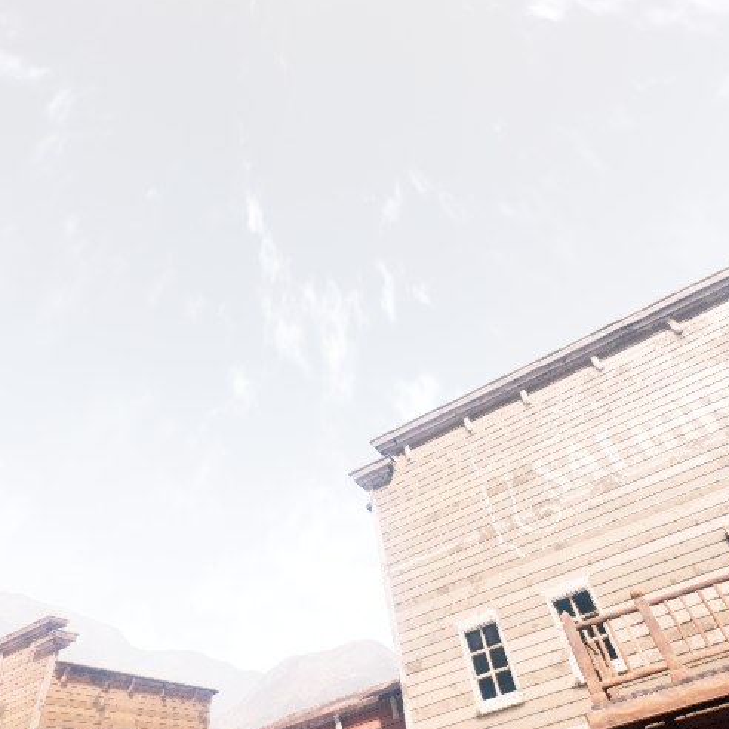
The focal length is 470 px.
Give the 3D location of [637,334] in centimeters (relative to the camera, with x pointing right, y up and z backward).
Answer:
(706, 72, -1187)

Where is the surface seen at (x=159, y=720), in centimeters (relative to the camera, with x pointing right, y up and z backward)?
(-856, -1506, -1943)

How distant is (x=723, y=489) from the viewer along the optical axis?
879cm

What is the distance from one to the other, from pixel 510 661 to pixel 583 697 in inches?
54.9

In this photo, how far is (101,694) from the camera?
18138 mm

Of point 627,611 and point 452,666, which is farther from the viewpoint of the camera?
point 452,666

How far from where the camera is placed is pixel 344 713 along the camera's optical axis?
12644mm

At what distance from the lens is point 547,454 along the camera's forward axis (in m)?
11.2

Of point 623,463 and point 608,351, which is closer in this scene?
point 623,463

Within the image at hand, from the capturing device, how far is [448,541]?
11.2 meters

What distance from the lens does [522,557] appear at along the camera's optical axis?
10003mm

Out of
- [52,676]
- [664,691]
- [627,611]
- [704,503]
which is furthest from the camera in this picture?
[52,676]

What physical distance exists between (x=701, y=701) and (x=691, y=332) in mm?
8854

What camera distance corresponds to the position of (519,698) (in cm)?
837

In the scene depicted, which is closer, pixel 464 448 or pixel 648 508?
pixel 648 508

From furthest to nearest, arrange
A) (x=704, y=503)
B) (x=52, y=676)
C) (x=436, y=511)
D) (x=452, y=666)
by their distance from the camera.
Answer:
(x=52, y=676) → (x=436, y=511) → (x=452, y=666) → (x=704, y=503)

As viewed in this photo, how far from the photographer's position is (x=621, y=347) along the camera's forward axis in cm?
1198

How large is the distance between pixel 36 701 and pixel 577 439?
20120 mm

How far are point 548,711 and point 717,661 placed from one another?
3.00m

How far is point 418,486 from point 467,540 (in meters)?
2.13

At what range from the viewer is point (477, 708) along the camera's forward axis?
8.64m

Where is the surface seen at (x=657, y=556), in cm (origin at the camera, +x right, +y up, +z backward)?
(572, -378, -868)

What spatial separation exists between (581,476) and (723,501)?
2.68 metres
